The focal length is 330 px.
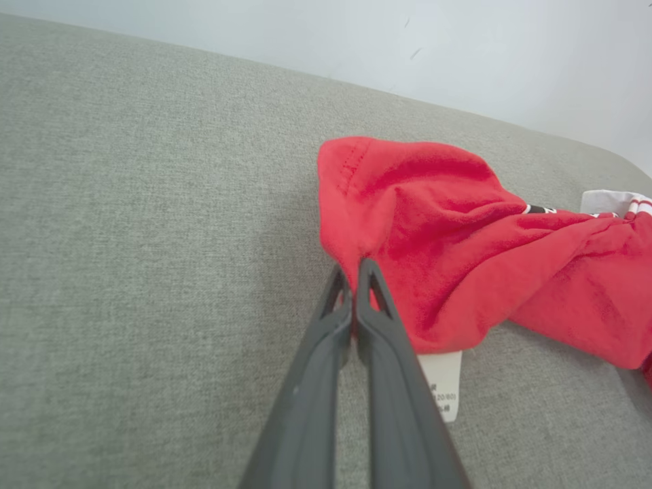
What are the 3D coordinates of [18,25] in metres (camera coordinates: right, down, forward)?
(-0.214, -0.153, 0.227)

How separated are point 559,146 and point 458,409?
0.44 m

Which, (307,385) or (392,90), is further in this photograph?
(392,90)

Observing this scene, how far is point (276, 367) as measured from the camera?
129 mm

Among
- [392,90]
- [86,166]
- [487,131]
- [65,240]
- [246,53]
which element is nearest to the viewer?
[65,240]

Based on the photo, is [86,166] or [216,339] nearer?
[216,339]

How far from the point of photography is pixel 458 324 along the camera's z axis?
0.13m

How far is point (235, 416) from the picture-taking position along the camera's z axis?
4.59 inches

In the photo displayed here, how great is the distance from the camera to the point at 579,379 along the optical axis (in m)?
0.17

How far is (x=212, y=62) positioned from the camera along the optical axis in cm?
26.5

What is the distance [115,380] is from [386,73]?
52.6cm

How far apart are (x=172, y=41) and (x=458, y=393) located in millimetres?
484

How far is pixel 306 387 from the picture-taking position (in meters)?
0.06

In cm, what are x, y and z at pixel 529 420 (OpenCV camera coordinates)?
(9.4, 8.1, 14.7)

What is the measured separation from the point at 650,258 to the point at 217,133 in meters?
0.27

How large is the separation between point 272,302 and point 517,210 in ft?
0.43

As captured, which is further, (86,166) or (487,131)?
(487,131)

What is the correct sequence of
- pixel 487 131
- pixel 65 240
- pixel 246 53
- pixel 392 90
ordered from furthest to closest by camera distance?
1. pixel 392 90
2. pixel 246 53
3. pixel 487 131
4. pixel 65 240

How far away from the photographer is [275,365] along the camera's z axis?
0.13m

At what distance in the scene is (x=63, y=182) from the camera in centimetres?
14.9

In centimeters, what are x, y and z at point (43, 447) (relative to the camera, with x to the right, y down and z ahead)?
(-8.2, 5.9, 9.9)

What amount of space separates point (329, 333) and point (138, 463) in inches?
3.12

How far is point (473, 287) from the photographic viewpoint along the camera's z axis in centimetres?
14.0
